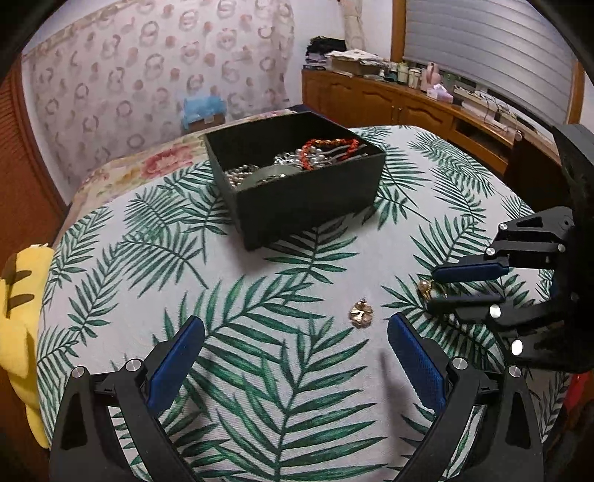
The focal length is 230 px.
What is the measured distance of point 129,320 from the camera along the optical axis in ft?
0.432

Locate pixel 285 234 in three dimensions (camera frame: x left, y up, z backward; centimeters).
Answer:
(0.9, 1.4, -17.8)

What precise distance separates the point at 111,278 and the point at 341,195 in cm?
21.5

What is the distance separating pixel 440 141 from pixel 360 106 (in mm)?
1367

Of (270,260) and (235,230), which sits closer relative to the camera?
(270,260)

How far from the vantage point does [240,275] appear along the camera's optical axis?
0.523ft

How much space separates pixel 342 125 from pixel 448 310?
1891mm

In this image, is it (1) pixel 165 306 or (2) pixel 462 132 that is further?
(2) pixel 462 132

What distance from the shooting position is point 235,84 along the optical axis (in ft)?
4.995

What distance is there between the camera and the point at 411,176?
0.804 ft

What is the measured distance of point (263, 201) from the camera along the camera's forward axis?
14.2 cm

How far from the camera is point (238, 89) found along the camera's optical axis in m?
1.570

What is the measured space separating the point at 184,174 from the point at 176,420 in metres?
0.260

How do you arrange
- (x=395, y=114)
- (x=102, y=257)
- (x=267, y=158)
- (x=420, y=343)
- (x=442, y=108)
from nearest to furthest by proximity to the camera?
(x=420, y=343), (x=102, y=257), (x=267, y=158), (x=442, y=108), (x=395, y=114)

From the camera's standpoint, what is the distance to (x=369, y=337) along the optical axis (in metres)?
0.129

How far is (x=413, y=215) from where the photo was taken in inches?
7.86

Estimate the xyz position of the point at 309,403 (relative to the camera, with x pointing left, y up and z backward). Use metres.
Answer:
(-0.007, -0.083, -0.105)
